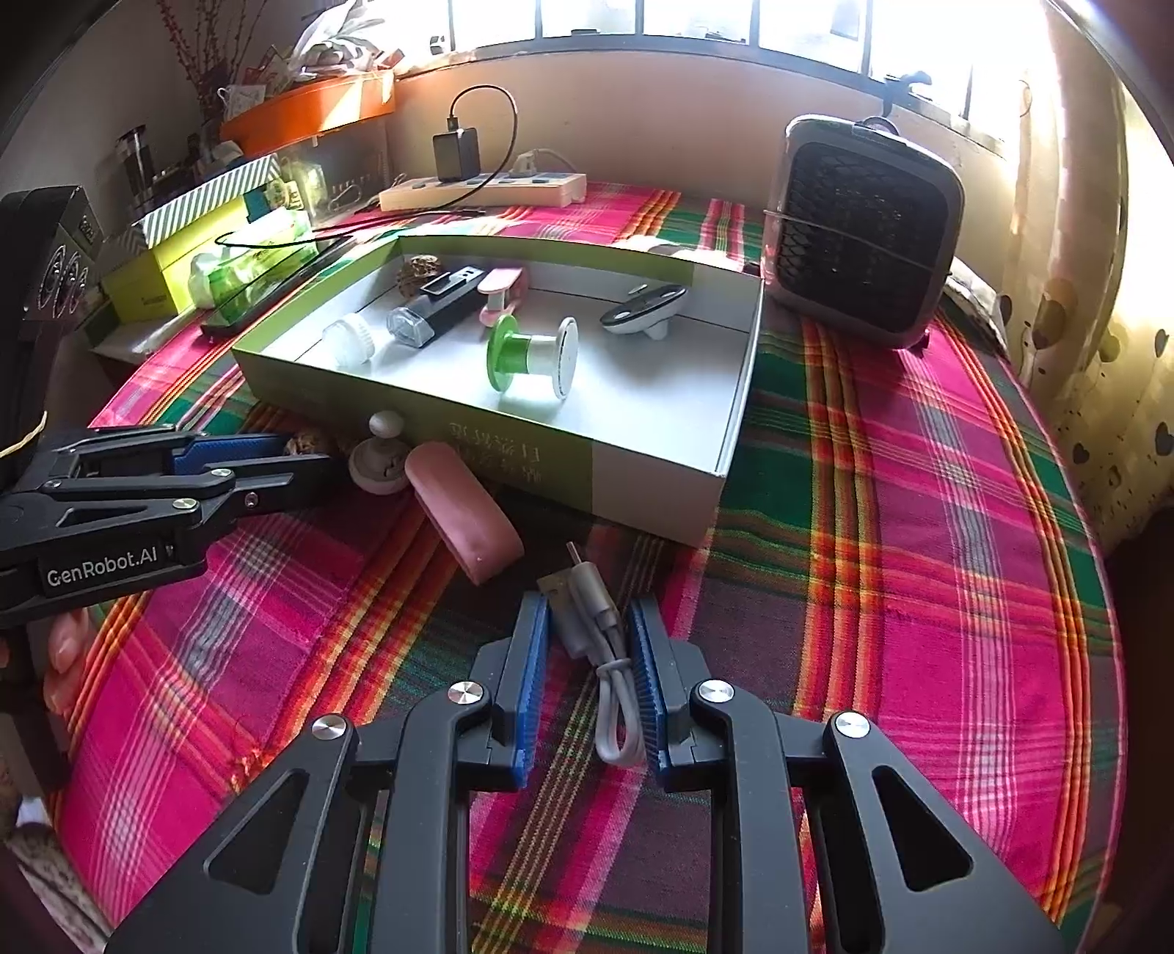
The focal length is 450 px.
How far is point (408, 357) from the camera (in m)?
0.214
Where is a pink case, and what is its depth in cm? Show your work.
Pixel: (462, 511)
Edges: (434, 526), (485, 490)
Size in the image = sqrt((485 - 434)**2 + (526 - 490)**2) = 62 px
Real size ~ 1.9 cm
Distance = focal length * real size / size in the image = 450 * 1.9 / 62 = 13.8 cm
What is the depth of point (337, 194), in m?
0.471
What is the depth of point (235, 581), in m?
0.133
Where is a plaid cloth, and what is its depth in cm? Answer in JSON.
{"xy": [899, 561], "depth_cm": 13.7}
